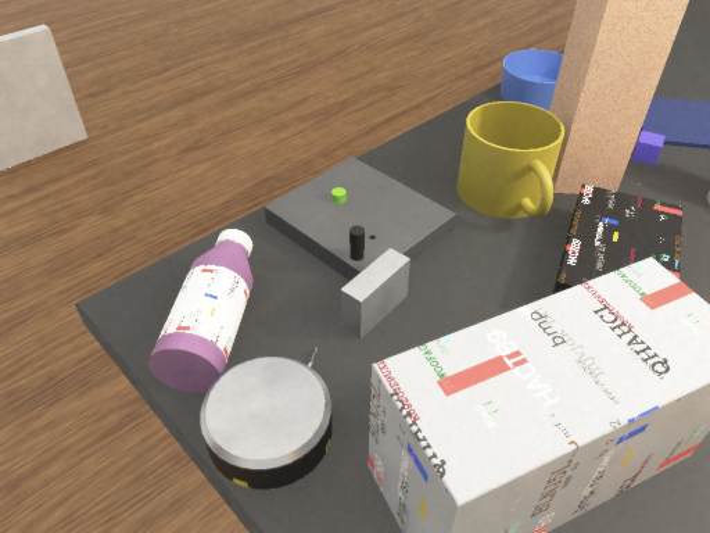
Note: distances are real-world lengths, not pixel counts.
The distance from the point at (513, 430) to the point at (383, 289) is 19.3 cm.
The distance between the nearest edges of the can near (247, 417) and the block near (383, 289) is 6.2 cm.
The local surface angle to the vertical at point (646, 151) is 1 degree.
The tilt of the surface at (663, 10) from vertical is 0 degrees.
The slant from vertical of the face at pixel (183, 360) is 0 degrees.
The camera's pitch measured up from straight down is 46 degrees.
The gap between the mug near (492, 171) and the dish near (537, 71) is 12.7 cm.
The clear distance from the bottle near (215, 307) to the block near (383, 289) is 7.5 cm.
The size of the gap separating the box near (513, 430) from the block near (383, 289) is 9.9 cm.
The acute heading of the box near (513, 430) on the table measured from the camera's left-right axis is 25 degrees.
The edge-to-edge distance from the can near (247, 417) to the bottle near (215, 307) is 0.5 cm.
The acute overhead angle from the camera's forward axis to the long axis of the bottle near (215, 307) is 7 degrees.
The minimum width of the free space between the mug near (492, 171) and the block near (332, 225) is 3.9 cm.
